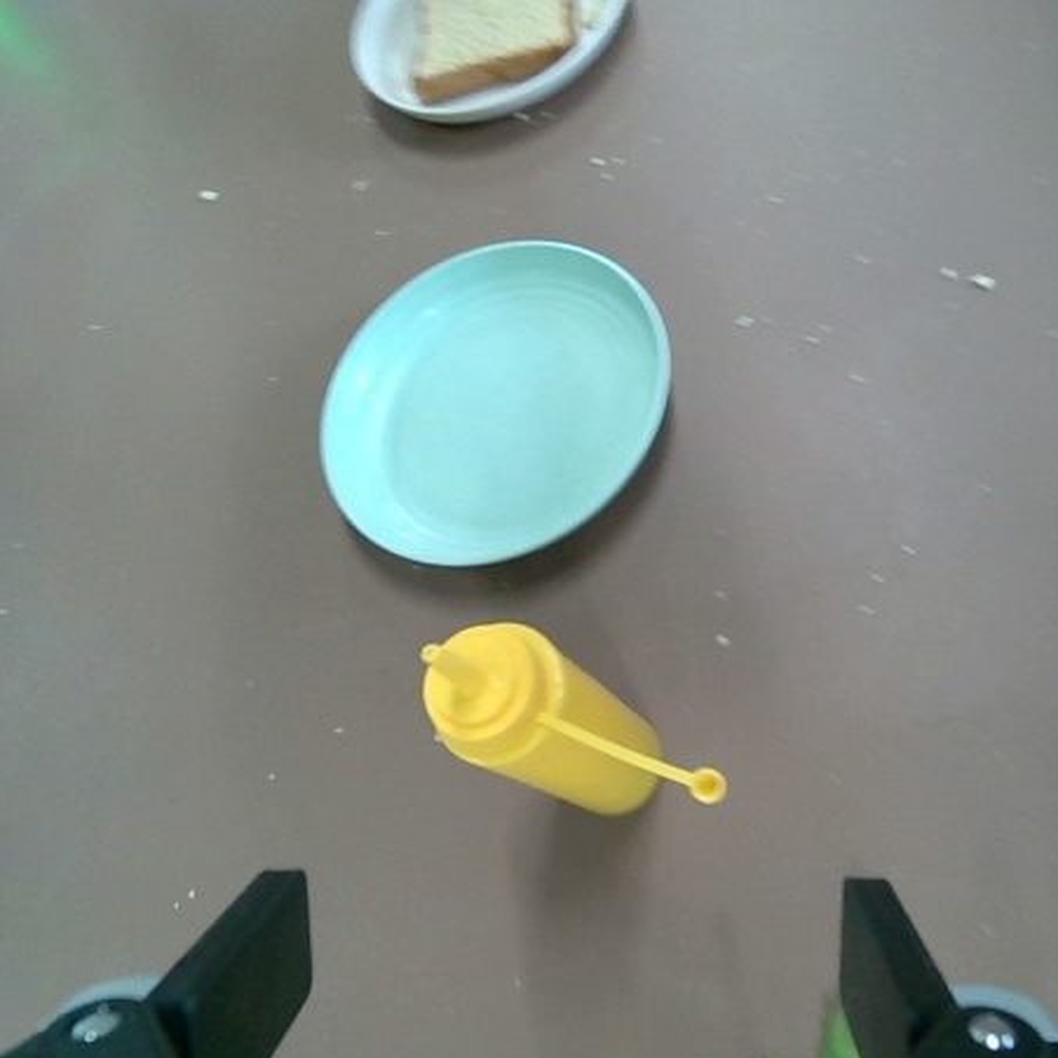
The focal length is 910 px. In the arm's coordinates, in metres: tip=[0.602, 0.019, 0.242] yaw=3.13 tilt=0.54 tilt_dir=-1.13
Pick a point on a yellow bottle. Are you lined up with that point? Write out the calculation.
Yellow bottle: pixel (543, 719)
Spot straight below the gripper: (763, 904)
Gap right in the picture ≈ -0.048 m
Gap up in the picture ≈ 0.055 m
Picture right, in the arm's axes = (cos(yaw), sin(yaw)) = (cos(3.13), sin(3.13)) = (-1.000, 0.012)
Picture up, in the arm's axes = (-sin(yaw), cos(yaw)) = (-0.012, -1.000)
Move = gap right × picture right + gap up × picture up = -0.048 × (-1.000, 0.012) + 0.055 × (-0.012, -1.000) = (0.047, -0.056) m
New position = tip + move = (0.602, 0.019) + (0.047, -0.056) = (0.649, -0.037) m
Distance to move = √(0.047² + (-0.056)²) = 0.073 m
Lined up (within 0.02 m)? 0.073 ≥ 0.02, so no
